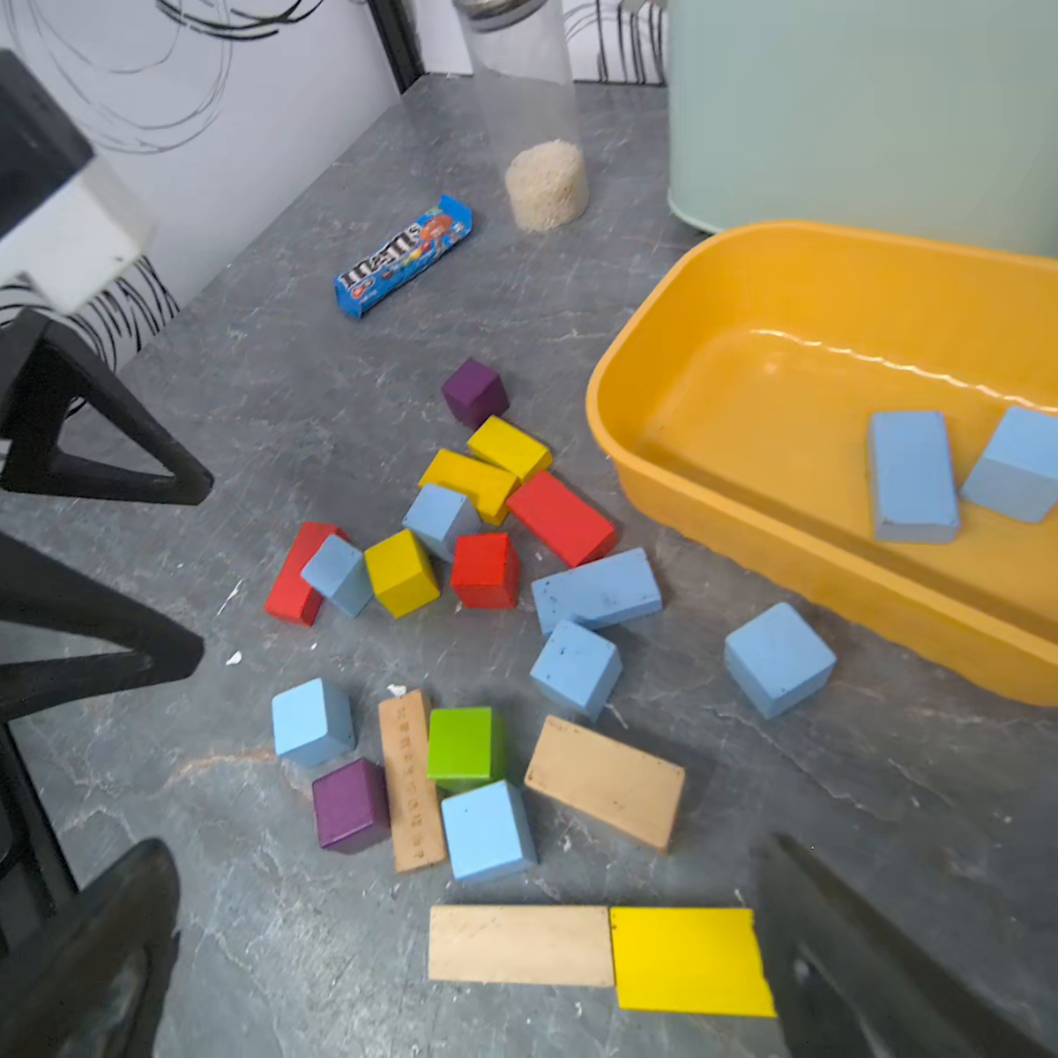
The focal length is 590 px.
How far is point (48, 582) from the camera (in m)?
0.15
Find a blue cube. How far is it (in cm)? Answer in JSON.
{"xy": [485, 829], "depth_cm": 24.6}
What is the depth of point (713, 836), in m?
0.24
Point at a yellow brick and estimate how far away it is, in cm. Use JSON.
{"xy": [685, 957], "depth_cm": 21.6}
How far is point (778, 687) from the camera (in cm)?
23.7
